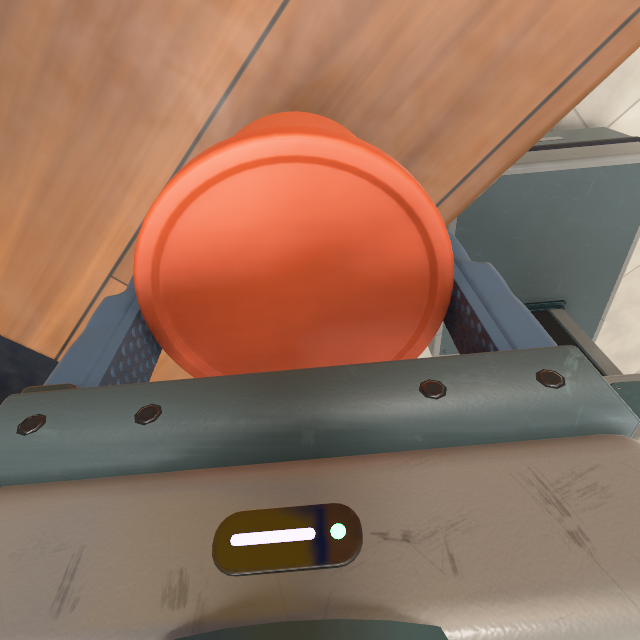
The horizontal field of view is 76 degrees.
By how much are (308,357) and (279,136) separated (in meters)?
0.070

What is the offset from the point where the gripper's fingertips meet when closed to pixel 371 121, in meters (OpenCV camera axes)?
(0.038, -0.092, 0.074)

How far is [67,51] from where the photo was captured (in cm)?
21.0

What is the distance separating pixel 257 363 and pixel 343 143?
75 millimetres

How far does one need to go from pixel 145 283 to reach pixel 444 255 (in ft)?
0.279

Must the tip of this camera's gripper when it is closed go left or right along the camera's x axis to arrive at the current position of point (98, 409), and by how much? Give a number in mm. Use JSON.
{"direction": "left", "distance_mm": 32}

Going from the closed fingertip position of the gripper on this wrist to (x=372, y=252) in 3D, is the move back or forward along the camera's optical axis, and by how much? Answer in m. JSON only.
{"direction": "back", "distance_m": 0.046}

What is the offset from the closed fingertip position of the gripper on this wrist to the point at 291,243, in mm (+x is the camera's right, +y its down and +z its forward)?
(0, 1, -49)

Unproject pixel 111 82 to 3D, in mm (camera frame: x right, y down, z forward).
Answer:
(-112, -127, 219)

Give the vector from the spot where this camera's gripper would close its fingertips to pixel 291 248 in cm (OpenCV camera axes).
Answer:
(0.0, 0.3, -4.8)

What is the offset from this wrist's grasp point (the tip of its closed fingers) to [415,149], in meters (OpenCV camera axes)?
(0.066, -0.081, 0.085)

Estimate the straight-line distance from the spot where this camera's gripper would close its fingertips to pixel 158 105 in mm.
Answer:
141

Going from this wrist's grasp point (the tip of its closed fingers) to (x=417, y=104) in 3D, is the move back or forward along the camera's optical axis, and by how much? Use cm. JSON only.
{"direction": "forward", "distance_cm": 7.0}

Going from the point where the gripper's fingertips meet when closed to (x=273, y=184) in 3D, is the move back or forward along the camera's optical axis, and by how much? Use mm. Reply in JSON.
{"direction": "back", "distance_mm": 59}

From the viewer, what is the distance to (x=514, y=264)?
912mm

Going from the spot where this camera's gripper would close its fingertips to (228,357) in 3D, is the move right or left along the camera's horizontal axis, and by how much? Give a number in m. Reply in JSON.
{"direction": "left", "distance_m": 0.022}

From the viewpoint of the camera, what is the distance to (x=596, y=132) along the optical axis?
3.009 feet

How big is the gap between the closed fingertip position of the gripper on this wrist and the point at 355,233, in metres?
0.053

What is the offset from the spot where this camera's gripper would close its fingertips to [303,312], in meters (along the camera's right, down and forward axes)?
(0.003, 0.020, -0.035)

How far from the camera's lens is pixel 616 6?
21.0 centimetres
